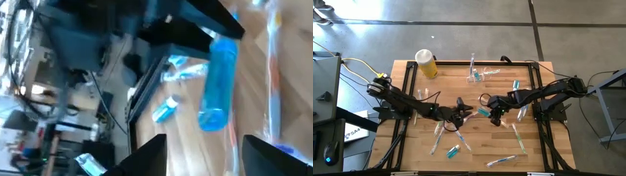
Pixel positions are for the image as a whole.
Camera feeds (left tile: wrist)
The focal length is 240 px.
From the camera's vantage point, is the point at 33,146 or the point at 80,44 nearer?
the point at 80,44

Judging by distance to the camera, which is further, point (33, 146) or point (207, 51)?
point (33, 146)

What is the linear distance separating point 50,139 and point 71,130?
1.021 ft

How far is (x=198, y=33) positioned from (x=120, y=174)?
183 mm

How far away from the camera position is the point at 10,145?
12.786 feet

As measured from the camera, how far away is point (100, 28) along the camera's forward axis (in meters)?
0.190

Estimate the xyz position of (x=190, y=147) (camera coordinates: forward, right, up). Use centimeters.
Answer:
(42.4, 6.1, -10.7)

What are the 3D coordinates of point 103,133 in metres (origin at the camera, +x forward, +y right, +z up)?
(3.841, -0.806, -0.710)

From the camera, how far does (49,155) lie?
359.9 centimetres

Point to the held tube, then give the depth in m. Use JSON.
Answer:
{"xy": [218, 84], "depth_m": 0.163}

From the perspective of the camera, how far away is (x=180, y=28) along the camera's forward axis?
0.754 feet

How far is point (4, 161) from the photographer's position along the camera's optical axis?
378.4 centimetres

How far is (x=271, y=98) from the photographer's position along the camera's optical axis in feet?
0.894

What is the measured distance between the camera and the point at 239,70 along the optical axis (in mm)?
359

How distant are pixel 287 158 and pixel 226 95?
89 millimetres

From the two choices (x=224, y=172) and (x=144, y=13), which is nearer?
(x=144, y=13)

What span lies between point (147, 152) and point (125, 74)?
17.5 cm

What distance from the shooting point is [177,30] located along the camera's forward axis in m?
0.228
